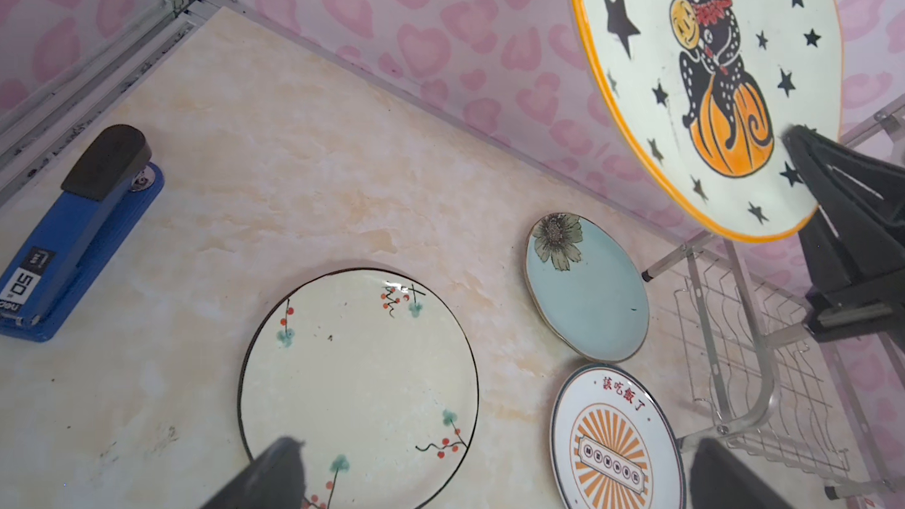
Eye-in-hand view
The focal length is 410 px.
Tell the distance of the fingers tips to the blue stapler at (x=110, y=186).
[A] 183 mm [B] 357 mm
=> [B]
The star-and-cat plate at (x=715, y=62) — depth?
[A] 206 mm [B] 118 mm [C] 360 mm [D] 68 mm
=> [A]
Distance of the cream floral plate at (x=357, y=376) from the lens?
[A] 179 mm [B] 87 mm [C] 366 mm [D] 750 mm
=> [C]
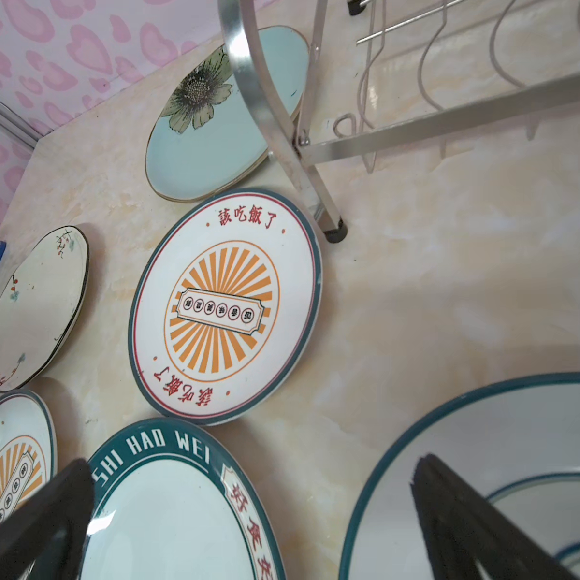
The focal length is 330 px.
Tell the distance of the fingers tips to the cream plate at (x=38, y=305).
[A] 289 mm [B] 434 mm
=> [B]
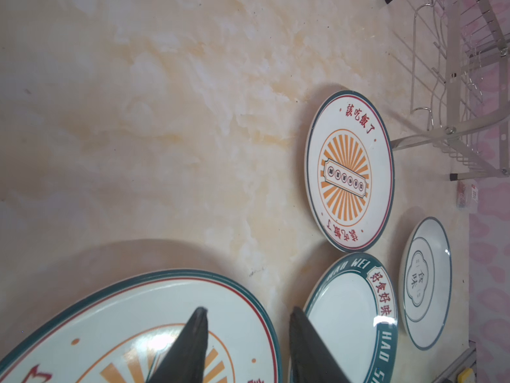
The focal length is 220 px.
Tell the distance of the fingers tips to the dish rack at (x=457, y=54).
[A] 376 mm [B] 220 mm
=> [A]
